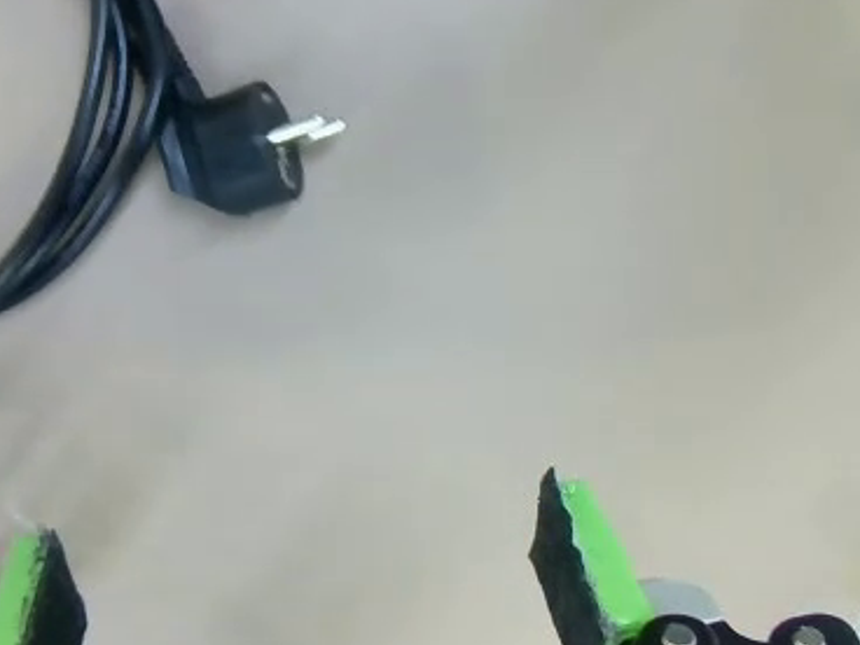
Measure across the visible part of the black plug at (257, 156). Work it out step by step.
True size ≈ 4.4 cm
Edge pixels: (174, 115), (303, 179)
Apparent size = √((303 − 174)² + (179 − 115)²) = 144 px
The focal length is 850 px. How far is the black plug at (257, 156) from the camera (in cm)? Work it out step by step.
Depth = focal length × true size / apparent size = 850 × 4.4 / 144 = 26.0 cm
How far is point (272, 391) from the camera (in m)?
0.283
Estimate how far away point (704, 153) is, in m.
0.271
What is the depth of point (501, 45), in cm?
26.3
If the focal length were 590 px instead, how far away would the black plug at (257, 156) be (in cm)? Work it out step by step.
Depth = focal length × true size / apparent size = 590 × 4.4 / 144 = 18.0 cm
